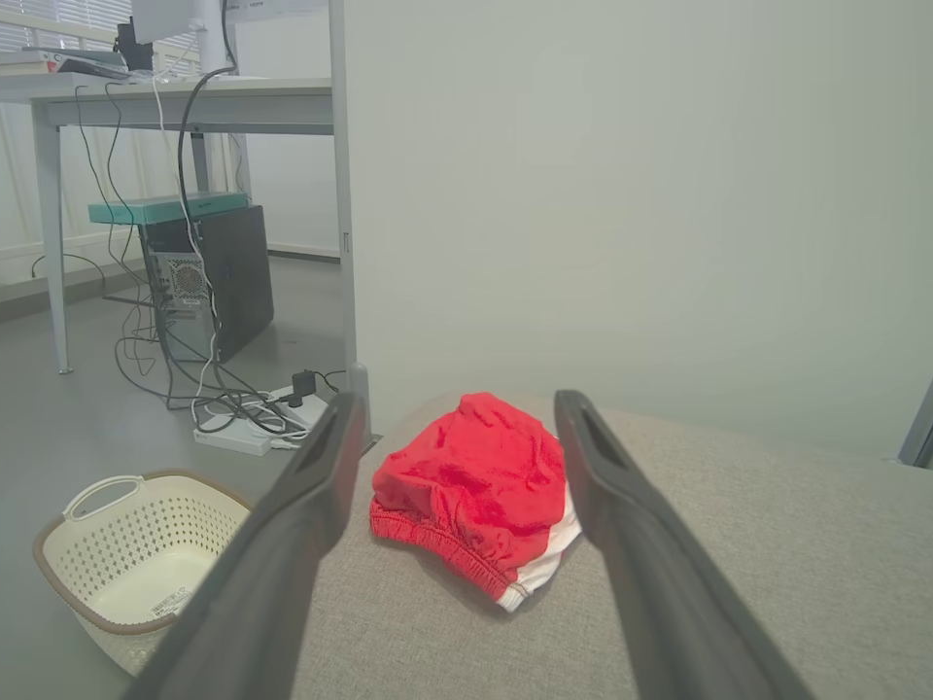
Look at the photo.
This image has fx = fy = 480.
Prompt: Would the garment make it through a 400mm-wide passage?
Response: yes

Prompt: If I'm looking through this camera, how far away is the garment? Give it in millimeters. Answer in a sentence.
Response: The garment is at a depth of 359mm.

